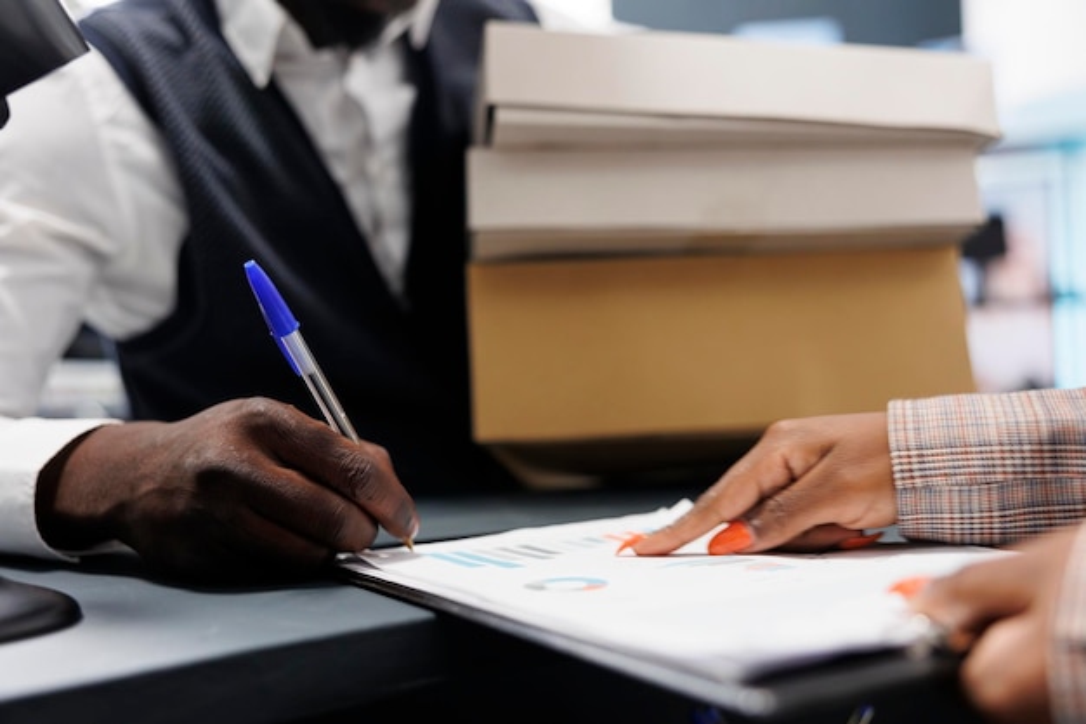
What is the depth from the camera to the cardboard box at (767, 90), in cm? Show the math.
Opposite edges: (481, 83), (991, 83)
Real size across the view ≈ 37.9 cm
Apparent size = 991 - 481 = 510 px
Focal length ≈ 960 px
Depth = focal length × real size / apparent size = 960 × 37.9 / 510 = 71.3 cm
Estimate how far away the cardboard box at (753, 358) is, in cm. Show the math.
Opposite edges: (471, 367), (969, 351)
Real size across the view ≈ 39.5 cm
Apparent size = √((969 - 471)² + (367 - 351)²) = 498 px
Depth = focal length × real size / apparent size = 960 × 39.5 / 498 = 76.1 cm
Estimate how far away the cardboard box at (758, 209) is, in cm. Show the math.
Opposite edges: (469, 203), (979, 203)
Real size across the view ≈ 39.0 cm
Apparent size = 979 - 469 = 510 px
Depth = focal length × real size / apparent size = 960 × 39.0 / 510 = 73.4 cm
